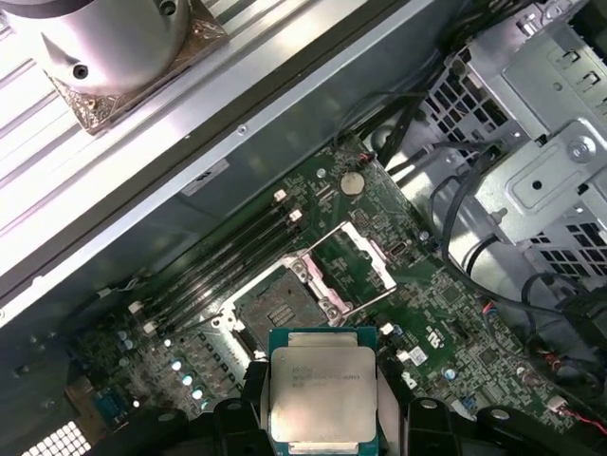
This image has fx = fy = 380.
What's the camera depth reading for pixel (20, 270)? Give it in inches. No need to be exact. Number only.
7
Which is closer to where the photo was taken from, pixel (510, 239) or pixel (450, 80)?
pixel (510, 239)
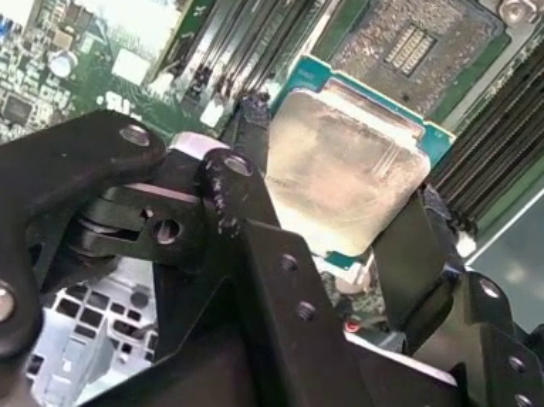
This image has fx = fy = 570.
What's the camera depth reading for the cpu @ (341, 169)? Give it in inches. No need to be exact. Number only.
6
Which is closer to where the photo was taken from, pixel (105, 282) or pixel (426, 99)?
pixel (426, 99)
